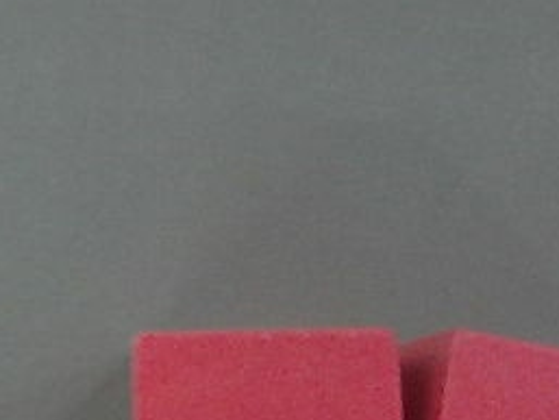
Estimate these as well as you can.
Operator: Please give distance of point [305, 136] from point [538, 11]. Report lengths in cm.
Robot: Straight line: 6.3 cm.
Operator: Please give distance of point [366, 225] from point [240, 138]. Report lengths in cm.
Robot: Straight line: 3.6 cm.
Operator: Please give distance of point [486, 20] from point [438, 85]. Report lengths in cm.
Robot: Straight line: 2.0 cm.
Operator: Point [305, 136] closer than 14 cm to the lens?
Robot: Nope
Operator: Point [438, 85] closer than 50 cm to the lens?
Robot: Yep
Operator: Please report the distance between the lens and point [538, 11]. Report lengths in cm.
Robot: I'd estimate 25.3 cm.
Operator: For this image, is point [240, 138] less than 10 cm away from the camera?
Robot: Nope
